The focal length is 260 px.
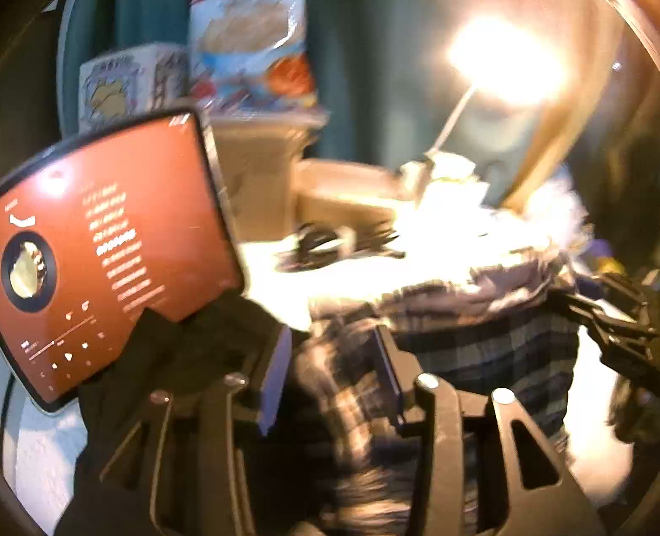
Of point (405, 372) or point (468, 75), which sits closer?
point (405, 372)

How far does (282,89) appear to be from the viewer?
255mm

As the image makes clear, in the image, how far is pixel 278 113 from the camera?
0.875 feet

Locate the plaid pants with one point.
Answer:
(490,346)

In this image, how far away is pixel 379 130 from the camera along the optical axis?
365 mm

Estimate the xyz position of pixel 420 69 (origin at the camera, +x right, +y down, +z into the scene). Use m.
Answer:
(0.129, -0.282, 0.270)

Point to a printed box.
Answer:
[121,85]

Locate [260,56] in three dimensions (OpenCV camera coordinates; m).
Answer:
(-0.080, -0.246, 0.216)

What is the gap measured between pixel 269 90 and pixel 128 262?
244 millimetres

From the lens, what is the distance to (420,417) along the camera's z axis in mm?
64

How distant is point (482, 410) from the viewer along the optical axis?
0.201ft

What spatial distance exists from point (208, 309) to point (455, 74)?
41.4cm

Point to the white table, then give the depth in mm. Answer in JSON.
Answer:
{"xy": [289, 279], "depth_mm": 272}

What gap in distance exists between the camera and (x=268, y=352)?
8.9 cm

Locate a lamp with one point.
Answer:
(498,60)

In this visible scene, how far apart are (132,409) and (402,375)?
16.4 cm

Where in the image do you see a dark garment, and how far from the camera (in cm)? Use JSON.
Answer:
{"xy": [184, 354], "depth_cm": 14.8}

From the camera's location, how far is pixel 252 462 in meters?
0.118

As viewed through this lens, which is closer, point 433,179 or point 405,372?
point 405,372

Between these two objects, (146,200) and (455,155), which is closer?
(146,200)

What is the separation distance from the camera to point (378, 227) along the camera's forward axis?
32.8 centimetres

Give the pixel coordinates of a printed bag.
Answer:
(251,52)

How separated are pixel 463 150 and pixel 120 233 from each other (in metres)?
0.479
